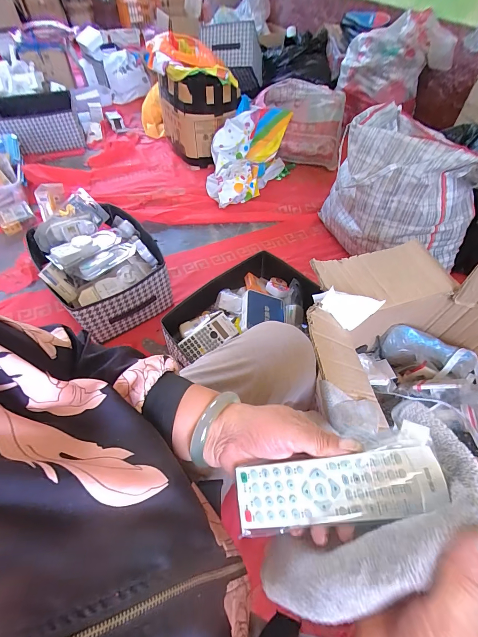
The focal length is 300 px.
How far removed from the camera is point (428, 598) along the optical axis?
0.177 meters

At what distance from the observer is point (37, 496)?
6.48 inches

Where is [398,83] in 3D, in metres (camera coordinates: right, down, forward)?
(0.806, -1.190, 1.526)

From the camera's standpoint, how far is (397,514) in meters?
0.219

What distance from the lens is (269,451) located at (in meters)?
0.254

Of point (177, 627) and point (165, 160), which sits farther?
point (165, 160)

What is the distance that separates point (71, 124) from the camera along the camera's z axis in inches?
70.73

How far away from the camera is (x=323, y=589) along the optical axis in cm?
20.4

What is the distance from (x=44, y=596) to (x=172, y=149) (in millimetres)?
1927

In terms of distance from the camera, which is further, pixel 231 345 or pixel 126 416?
pixel 231 345

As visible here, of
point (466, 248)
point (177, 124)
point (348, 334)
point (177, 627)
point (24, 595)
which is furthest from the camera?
point (177, 124)

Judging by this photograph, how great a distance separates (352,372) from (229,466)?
0.275 metres

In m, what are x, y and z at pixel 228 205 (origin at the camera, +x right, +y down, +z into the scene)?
(-0.050, -0.511, 1.365)

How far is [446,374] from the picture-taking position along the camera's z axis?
708 mm

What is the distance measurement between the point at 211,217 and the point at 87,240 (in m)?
0.582

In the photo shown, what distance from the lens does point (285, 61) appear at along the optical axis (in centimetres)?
174.1

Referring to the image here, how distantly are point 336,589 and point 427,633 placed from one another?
0.050 metres

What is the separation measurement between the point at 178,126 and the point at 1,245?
41.86 inches

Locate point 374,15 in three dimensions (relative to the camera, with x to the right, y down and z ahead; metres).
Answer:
(0.734, -1.636, 1.628)

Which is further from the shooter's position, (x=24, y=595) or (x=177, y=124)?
(x=177, y=124)

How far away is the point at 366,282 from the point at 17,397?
62.1 cm

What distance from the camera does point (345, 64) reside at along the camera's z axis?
1546 millimetres

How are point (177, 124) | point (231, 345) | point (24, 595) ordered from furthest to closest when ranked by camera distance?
point (177, 124) → point (231, 345) → point (24, 595)
